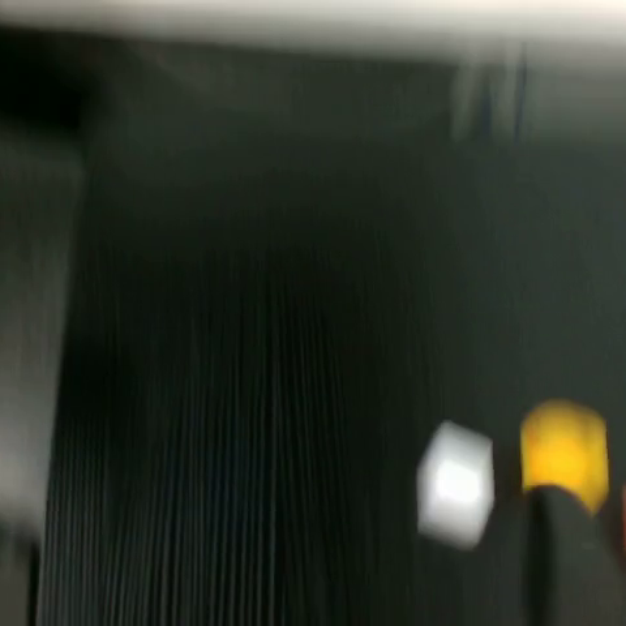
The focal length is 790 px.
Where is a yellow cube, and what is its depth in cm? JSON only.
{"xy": [562, 433], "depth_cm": 53.0}
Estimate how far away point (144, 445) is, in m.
0.497
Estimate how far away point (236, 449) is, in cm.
50.2
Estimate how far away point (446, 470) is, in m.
0.510
